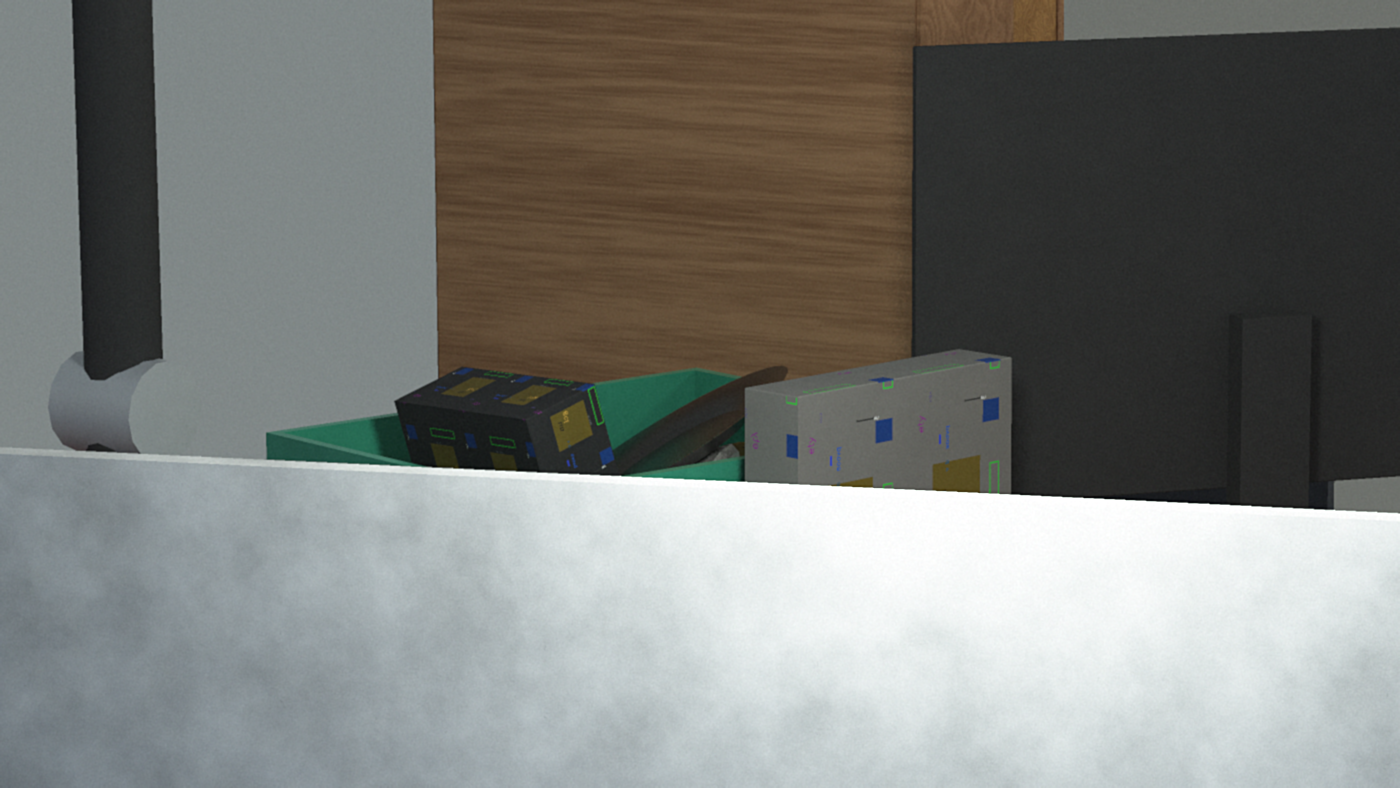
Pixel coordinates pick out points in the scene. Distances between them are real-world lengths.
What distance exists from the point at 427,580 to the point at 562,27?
3.397ft

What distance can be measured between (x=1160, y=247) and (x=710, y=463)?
0.43 meters

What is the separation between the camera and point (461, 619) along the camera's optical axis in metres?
2.96

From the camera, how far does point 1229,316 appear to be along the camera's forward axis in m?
3.61

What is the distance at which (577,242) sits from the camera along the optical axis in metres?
3.94

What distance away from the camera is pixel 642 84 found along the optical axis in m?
3.89

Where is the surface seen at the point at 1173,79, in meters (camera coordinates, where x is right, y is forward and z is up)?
(0.345, 3.570, 0.229)

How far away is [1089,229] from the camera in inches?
140.57

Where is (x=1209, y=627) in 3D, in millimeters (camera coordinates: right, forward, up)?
(296, 2844, -136)

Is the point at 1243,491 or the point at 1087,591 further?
the point at 1243,491

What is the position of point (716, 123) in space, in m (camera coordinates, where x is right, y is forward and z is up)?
(0.013, 3.865, 0.213)

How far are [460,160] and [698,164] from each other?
219 mm

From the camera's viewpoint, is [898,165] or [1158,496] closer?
[898,165]

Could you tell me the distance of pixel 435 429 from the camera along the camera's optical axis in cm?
344.7

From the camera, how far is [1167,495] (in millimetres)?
4832

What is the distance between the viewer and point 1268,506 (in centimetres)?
362.1

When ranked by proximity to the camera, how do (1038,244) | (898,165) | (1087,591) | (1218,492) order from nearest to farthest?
(1087,591) → (1038,244) → (898,165) → (1218,492)

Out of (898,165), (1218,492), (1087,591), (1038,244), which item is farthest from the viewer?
(1218,492)

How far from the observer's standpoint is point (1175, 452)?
11.879 feet

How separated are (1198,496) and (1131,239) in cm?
127.2

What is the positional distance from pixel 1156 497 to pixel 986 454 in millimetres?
1416

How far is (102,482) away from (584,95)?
992mm
